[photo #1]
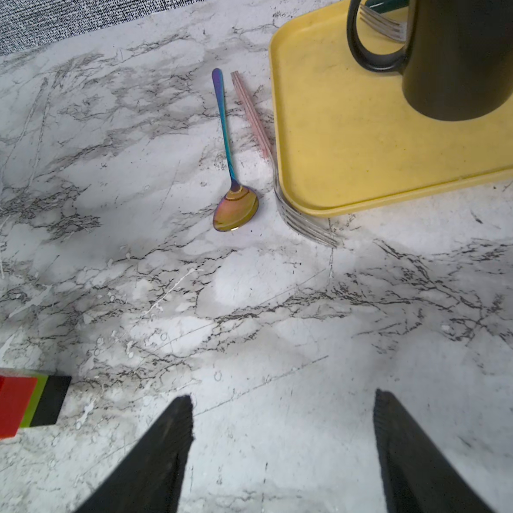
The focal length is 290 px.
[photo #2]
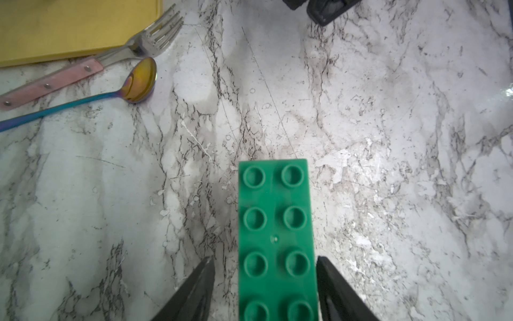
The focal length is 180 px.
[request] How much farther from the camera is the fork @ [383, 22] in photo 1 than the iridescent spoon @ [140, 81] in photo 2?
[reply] 98 millimeters
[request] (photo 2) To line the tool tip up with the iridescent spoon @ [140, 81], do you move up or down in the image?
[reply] Up
